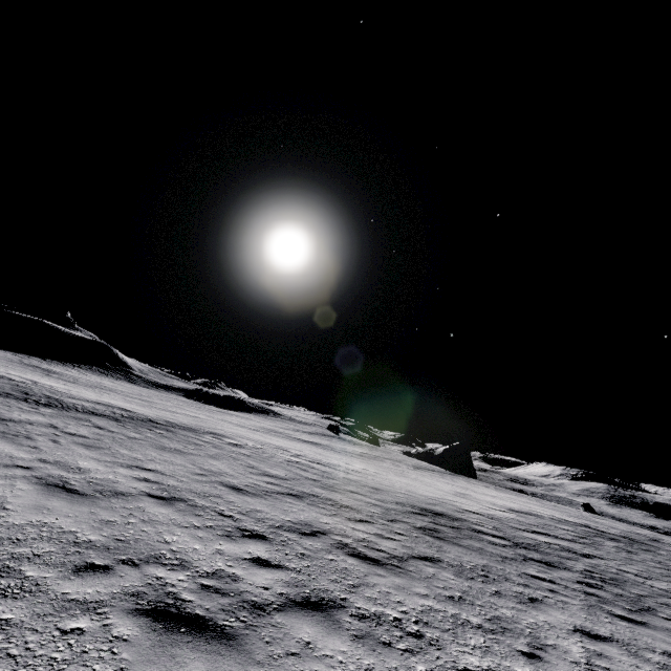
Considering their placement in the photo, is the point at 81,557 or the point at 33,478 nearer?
the point at 81,557

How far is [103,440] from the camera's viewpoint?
1045 centimetres

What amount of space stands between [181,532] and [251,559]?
1290 mm

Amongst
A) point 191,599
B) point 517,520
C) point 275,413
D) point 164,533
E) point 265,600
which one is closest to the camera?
point 191,599

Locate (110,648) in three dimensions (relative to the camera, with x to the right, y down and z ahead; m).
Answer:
(-1.95, 2.72, 2.91)

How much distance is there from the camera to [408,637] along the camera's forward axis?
4258mm

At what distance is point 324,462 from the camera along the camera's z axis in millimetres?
19891

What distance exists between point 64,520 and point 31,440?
5.05m

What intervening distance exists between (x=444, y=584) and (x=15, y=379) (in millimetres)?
25068

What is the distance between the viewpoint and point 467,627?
4.95 meters

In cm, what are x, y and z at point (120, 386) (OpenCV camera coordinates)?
(-2555, 603, 3978)

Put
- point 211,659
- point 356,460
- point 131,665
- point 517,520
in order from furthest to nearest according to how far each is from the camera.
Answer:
point 356,460 → point 517,520 → point 211,659 → point 131,665

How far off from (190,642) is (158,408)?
25718 millimetres

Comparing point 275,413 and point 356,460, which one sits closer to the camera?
point 356,460

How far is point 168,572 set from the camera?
430 cm

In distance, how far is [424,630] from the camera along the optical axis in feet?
14.9

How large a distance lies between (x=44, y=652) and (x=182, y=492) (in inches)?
202

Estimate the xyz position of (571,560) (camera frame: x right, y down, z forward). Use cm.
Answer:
(813, 773, 1154)

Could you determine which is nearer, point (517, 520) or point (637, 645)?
point (637, 645)

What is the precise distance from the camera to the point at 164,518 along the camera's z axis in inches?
233

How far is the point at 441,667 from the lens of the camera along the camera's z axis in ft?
12.6

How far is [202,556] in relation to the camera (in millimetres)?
4969

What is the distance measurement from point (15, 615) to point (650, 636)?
10249 millimetres
